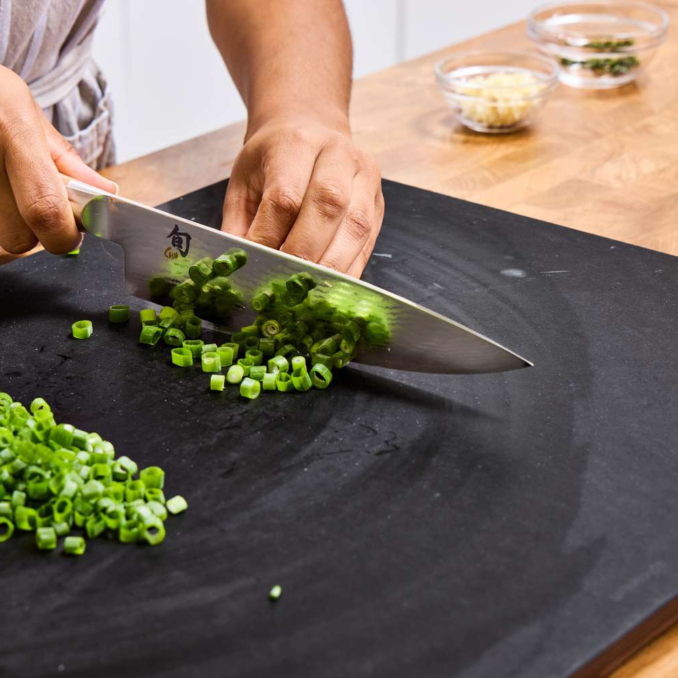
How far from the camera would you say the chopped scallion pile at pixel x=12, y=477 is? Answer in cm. 66 centimeters
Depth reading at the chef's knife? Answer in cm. 74 centimeters
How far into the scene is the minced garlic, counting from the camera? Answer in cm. 99 centimeters
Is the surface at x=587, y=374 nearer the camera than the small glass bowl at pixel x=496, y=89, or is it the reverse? the surface at x=587, y=374
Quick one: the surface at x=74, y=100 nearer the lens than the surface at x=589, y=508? no
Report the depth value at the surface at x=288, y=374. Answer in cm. 73 centimeters
